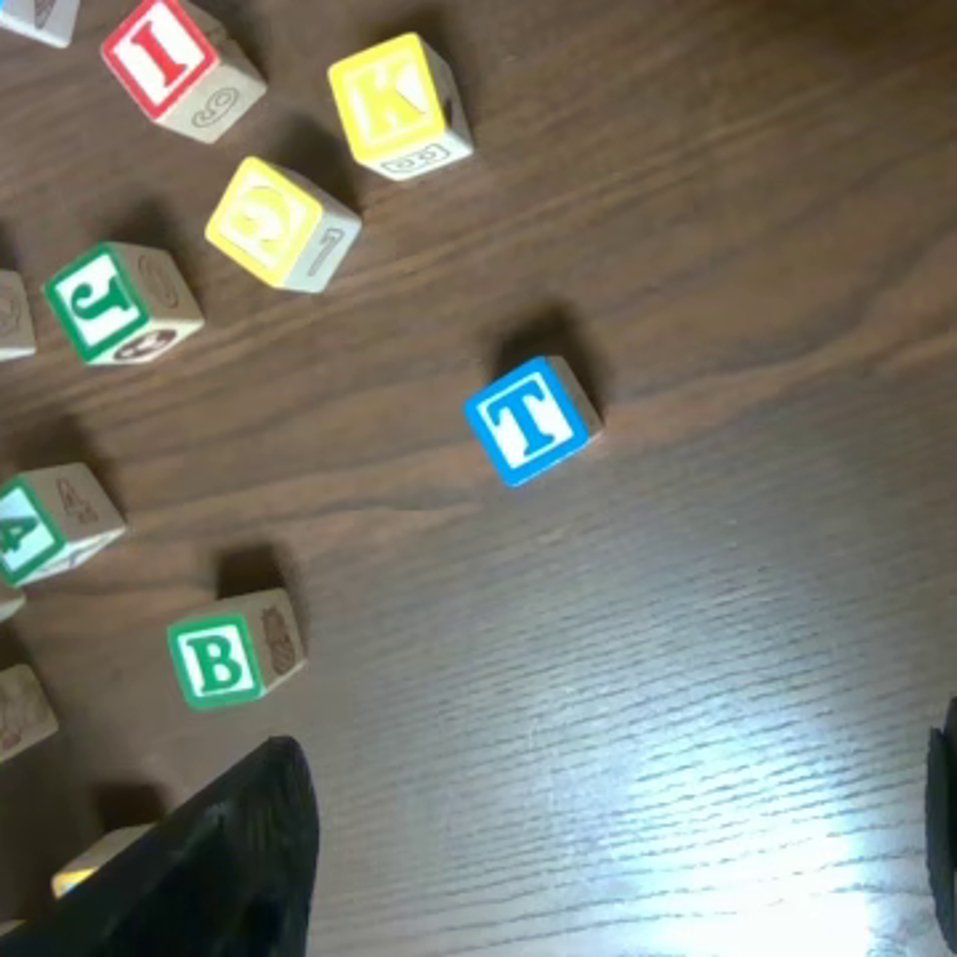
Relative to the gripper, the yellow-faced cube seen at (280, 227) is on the left.
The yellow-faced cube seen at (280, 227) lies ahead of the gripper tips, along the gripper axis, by 8 in.
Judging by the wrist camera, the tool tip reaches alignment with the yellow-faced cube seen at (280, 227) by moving up.
